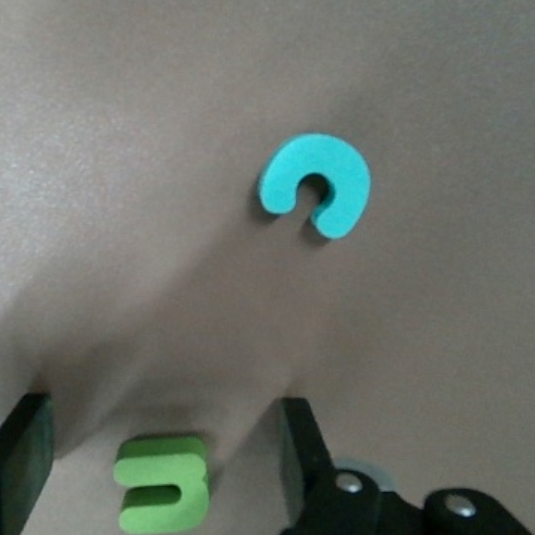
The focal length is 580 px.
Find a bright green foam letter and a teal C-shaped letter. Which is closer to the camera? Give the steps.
Bright green foam letter: pixel (163, 484), depth ≈ 15.7 cm
Teal C-shaped letter: pixel (348, 178), depth ≈ 13.2 cm
Comparison: 13.2 < 15.7
Answer: teal C-shaped letter
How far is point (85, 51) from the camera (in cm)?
13.3
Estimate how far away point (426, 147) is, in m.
0.139
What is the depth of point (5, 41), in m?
0.132
